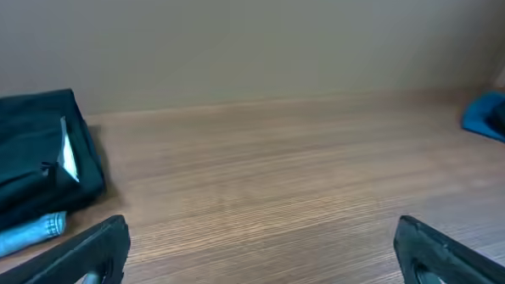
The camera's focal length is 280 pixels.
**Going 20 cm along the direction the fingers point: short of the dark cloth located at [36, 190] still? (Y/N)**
N

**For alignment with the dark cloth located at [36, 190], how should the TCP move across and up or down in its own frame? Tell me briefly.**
The gripper should go 22.7 cm left and 10.0 cm down.

